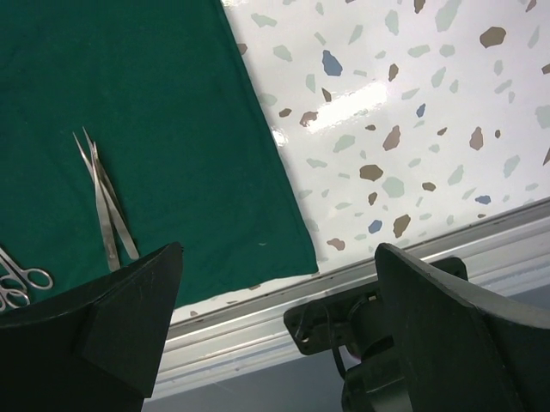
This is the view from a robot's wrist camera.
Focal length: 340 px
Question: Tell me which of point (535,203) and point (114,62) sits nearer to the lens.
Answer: point (114,62)

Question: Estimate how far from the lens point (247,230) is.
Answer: about 32.3cm

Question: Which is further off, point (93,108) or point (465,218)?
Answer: point (465,218)

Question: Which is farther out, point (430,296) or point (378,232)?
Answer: point (378,232)

